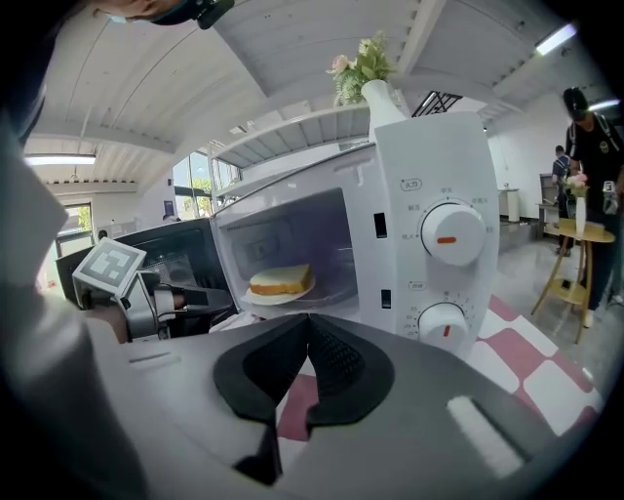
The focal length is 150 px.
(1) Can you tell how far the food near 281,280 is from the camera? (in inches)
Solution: I'd say 11.2 in.
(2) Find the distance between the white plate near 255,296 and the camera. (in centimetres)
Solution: It's roughly 28.1 cm from the lens.
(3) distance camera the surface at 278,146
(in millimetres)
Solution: 1467 mm or so.
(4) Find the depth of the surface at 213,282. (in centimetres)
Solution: Depth: 28.8 cm.
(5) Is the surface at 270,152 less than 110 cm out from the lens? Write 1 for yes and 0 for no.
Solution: 0
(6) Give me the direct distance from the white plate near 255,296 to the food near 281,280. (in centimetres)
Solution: My estimate is 6.3 cm.
